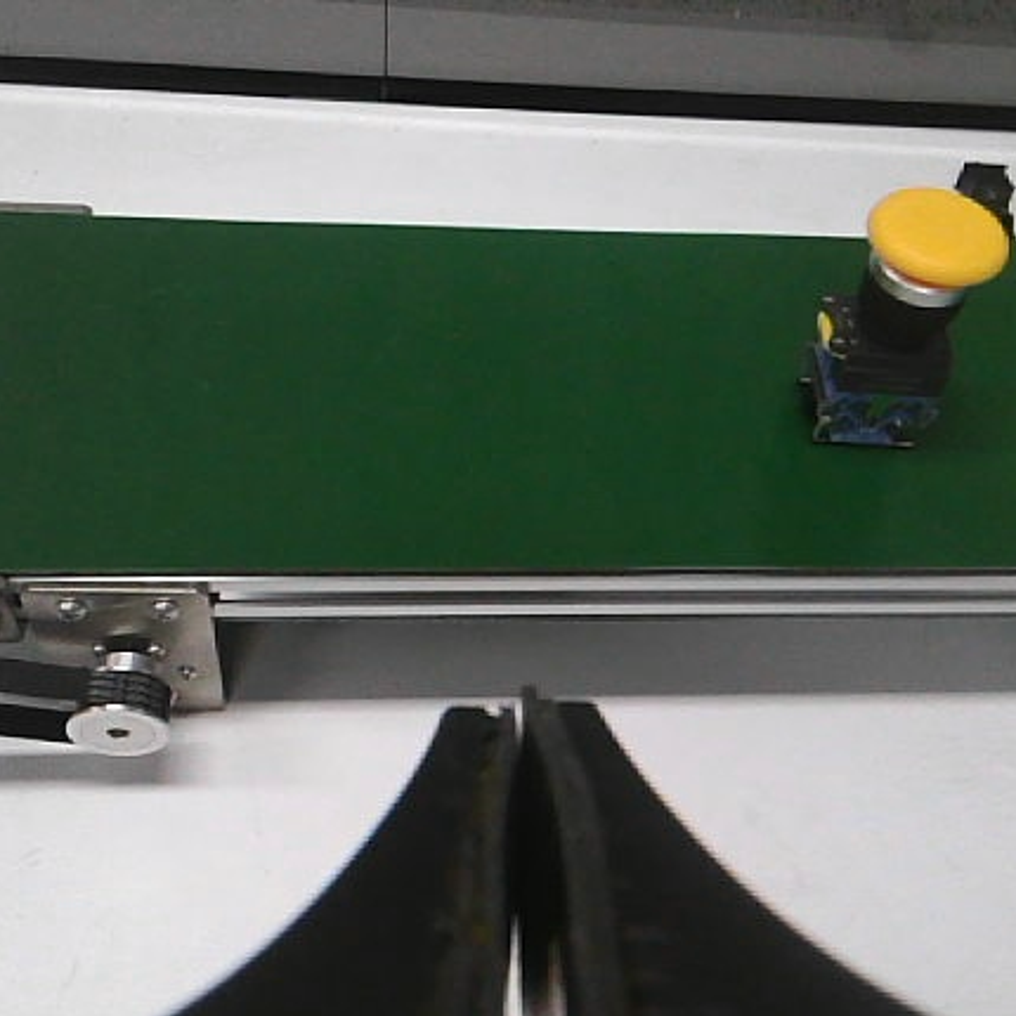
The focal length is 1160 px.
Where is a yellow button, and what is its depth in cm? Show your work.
Position in the image: (939, 237)
Endpoints: (870, 237), (1007, 237)
Apparent size = 1007 - 870 = 137 px
True size ≈ 3.7 cm
Distance from the camera = focal length * true size / apparent size = 1160 * 3.7 / 137 = 31.3 cm
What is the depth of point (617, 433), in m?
0.36
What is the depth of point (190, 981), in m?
0.32
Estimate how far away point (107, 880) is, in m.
0.33
